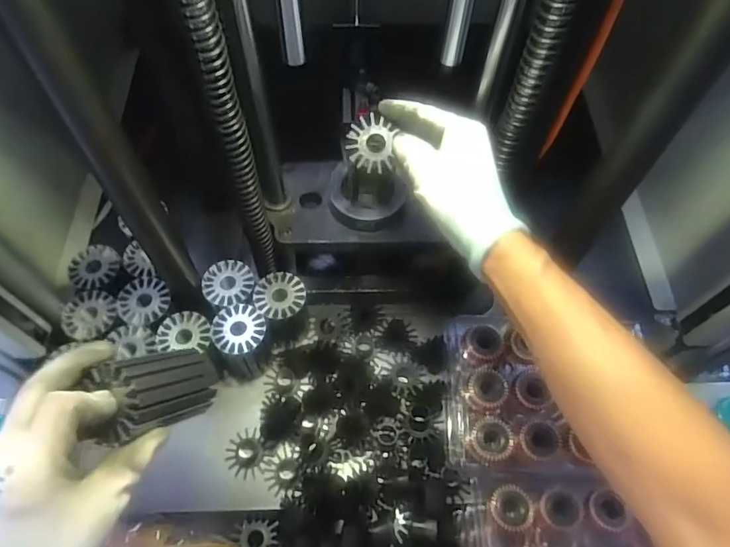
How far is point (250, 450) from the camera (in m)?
0.53
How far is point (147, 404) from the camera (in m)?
0.35
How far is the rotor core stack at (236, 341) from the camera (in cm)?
55.0
